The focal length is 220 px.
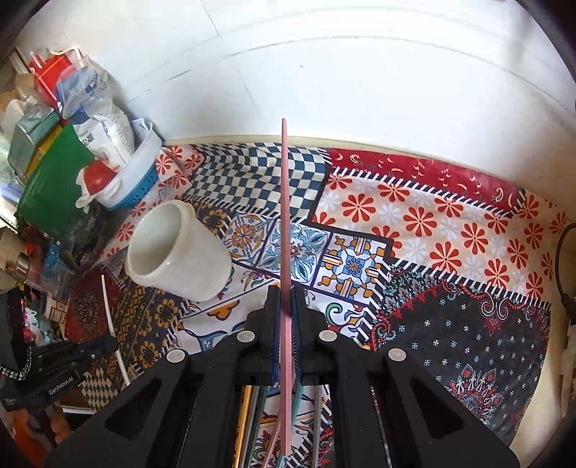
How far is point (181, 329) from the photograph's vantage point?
0.239 m

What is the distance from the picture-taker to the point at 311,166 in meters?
0.286

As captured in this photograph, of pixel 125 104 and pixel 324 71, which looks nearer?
pixel 324 71

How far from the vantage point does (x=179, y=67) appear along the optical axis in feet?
0.703

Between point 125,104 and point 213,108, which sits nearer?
point 213,108

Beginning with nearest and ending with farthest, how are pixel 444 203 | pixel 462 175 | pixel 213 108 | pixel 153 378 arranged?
pixel 153 378 → pixel 462 175 → pixel 444 203 → pixel 213 108

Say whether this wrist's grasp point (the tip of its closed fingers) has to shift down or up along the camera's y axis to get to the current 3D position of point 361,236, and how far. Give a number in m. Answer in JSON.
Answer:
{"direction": "up", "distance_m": 0.038}

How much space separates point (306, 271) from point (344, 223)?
6.9 cm

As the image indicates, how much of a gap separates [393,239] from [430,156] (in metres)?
0.104

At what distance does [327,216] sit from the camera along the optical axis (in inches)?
9.96

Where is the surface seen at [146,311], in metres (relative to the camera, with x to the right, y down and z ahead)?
(-0.197, 0.108, 0.269)

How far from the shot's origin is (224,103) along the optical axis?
260mm

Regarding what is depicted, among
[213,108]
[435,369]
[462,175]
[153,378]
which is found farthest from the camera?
[213,108]

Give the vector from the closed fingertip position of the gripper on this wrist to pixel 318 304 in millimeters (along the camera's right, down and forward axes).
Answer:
(35, 28, 81)

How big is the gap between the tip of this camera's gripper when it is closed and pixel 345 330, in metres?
0.099

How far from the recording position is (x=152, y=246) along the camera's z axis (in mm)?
218

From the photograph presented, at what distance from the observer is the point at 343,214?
9.75 inches

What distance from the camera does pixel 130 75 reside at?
0.241 meters

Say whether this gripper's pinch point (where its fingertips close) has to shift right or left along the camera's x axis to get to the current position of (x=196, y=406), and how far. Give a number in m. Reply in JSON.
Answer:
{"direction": "left", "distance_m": 0.025}

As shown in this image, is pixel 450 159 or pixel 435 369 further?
pixel 450 159

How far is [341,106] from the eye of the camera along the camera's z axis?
0.199 metres

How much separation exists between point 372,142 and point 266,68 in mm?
144

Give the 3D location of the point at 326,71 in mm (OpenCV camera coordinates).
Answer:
(43, -160, 168)

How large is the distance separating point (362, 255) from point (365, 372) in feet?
0.563

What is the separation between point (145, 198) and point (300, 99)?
0.341 meters

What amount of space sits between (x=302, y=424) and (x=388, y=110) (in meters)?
0.317

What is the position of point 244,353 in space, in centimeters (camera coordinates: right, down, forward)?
(-1.3, 4.1, 7.1)
